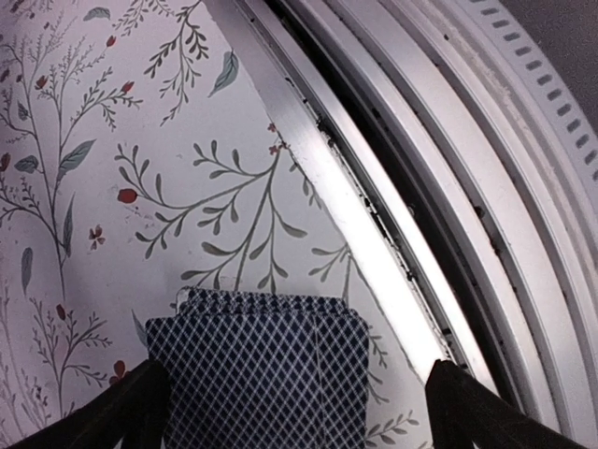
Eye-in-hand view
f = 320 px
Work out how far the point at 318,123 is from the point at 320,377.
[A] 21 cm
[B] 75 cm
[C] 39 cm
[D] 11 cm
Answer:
D
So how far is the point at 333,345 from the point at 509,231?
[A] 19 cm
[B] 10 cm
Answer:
B
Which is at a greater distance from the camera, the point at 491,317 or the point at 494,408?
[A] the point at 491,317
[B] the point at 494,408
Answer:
A
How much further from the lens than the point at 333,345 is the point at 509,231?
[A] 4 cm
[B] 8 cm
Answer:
A
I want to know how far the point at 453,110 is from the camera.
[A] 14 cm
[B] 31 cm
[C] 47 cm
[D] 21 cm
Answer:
A
